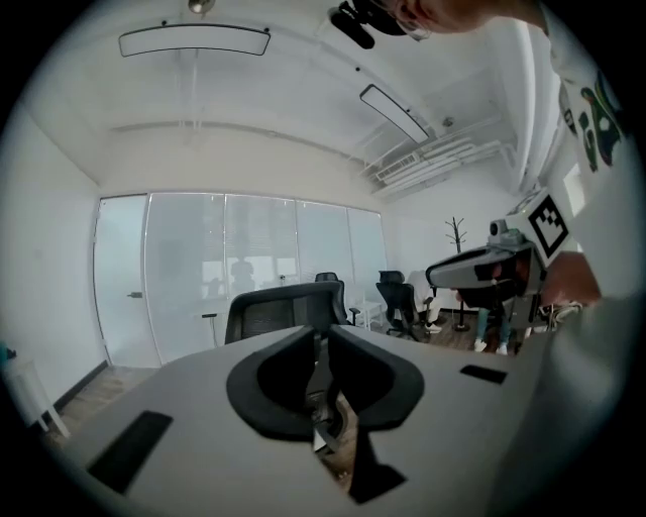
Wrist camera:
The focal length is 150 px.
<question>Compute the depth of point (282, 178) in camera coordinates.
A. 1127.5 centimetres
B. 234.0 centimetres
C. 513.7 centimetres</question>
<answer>B. 234.0 centimetres</answer>
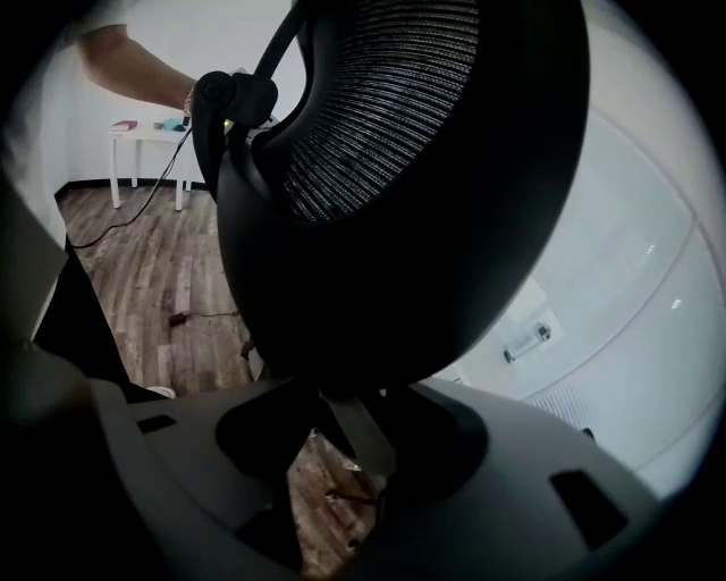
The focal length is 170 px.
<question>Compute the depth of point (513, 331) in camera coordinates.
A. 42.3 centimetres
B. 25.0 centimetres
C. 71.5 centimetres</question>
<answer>C. 71.5 centimetres</answer>
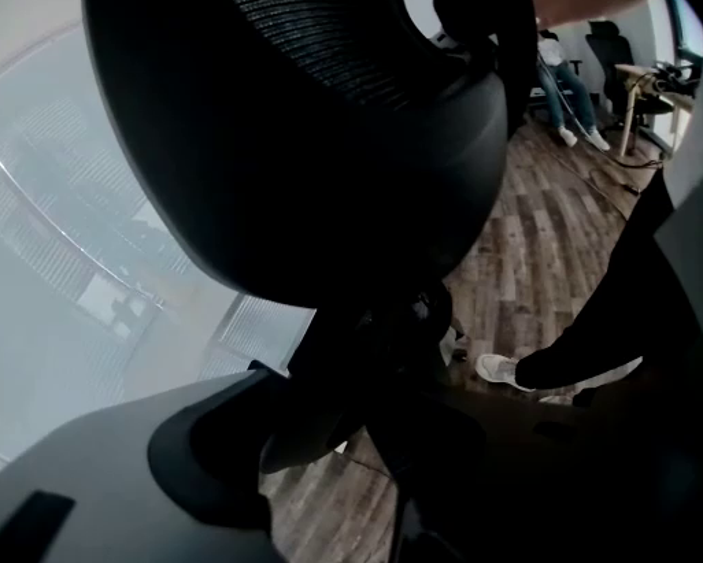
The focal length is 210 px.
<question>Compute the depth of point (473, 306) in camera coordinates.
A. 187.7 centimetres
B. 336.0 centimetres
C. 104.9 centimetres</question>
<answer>C. 104.9 centimetres</answer>
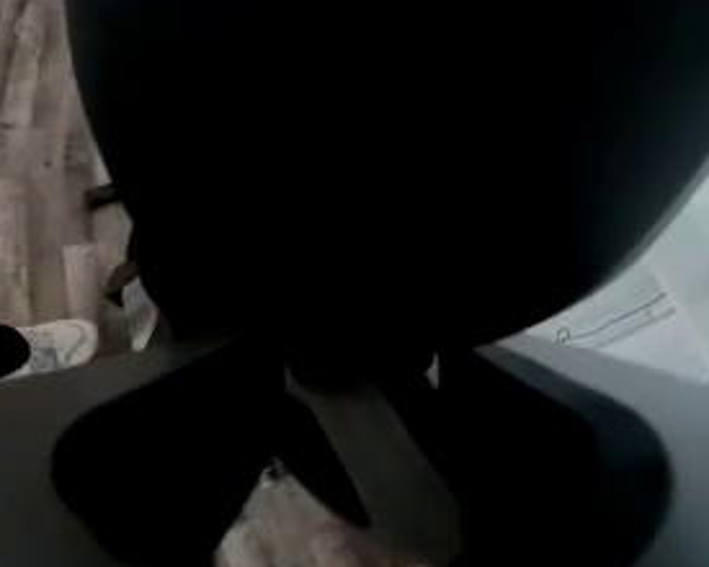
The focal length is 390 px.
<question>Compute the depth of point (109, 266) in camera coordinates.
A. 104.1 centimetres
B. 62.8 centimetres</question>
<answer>A. 104.1 centimetres</answer>
